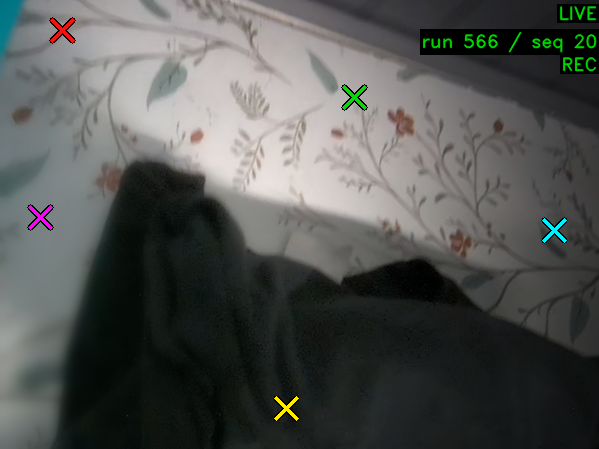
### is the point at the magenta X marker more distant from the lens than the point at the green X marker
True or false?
False.

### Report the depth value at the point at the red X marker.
Close to 21.5cm.

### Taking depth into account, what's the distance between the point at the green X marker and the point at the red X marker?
It comes to 17.3cm.

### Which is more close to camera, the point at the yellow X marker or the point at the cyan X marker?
The nearer one is the point at the yellow X marker.

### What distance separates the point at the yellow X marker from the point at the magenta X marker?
Somewhere around 13.0cm.

